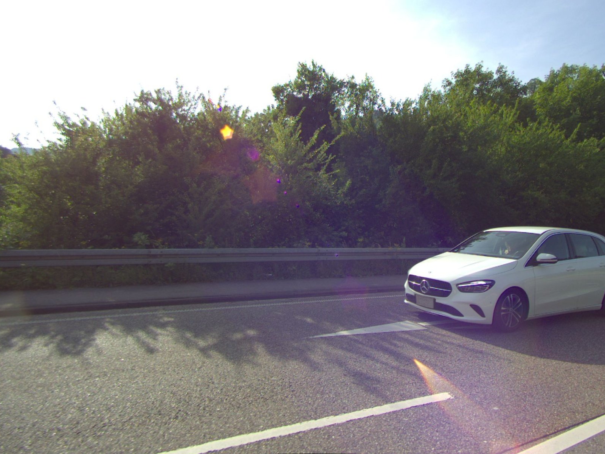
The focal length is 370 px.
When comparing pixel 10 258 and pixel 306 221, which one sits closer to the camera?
pixel 10 258

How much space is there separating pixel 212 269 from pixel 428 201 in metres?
7.08

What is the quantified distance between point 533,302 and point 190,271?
6.74m

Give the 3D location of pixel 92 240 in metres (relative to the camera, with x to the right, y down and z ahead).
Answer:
(-5.18, 0.31, 9.43)

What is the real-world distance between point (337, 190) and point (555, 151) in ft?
33.1

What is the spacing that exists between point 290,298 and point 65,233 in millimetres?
5881

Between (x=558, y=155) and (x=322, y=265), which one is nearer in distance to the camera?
(x=322, y=265)

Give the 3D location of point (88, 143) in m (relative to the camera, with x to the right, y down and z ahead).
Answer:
(-5.22, -1.95, 9.34)

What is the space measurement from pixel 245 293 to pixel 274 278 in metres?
1.67

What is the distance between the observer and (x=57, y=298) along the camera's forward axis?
633 cm

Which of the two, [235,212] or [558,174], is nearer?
[235,212]

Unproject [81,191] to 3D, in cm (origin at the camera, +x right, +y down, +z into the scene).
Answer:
(-555, -85, 962)

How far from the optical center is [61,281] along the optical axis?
743 centimetres

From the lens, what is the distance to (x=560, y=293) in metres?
5.88

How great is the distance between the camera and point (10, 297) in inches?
246

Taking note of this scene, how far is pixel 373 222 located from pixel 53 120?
10710 millimetres

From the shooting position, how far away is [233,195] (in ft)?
31.8

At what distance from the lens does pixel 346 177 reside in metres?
12.9

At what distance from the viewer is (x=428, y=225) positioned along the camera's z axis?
12.7m

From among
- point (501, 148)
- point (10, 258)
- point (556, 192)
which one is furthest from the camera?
point (501, 148)

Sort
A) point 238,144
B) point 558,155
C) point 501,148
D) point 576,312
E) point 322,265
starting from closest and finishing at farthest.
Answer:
point 576,312 → point 322,265 → point 238,144 → point 558,155 → point 501,148

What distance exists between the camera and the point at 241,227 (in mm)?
10719

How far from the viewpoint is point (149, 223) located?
960cm
